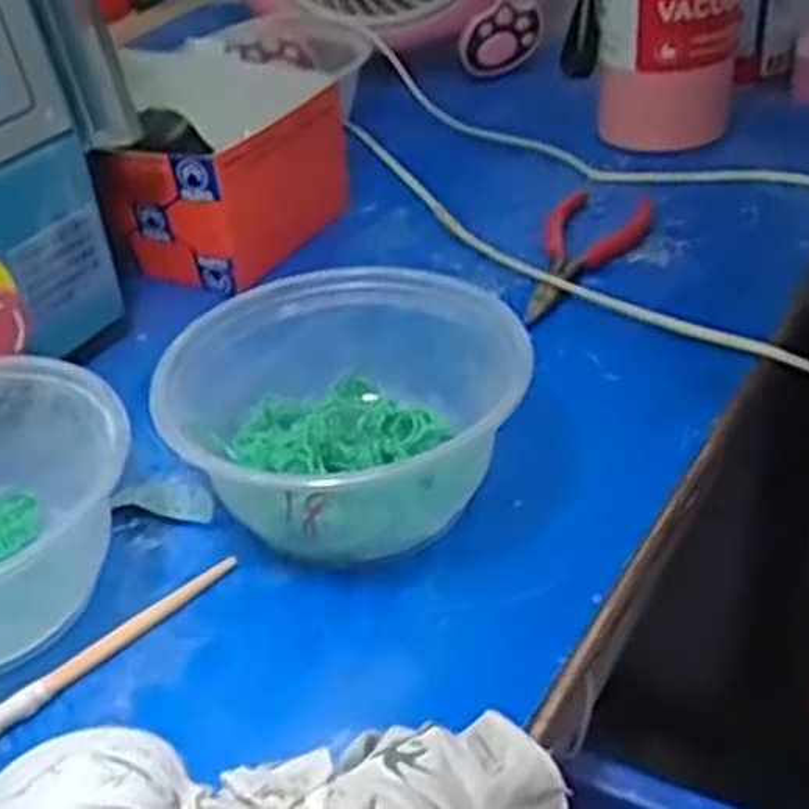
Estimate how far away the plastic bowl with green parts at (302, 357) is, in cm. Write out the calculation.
Opposite edges: (149, 385), (530, 385)
Physical size ~ 14.6 cm
Size in the image = 530 - 149 = 381 px
Focal length ~ 1090 px
Depth = focal length * physical size / size in the image = 1090 * 14.6 / 381 = 41.8 cm
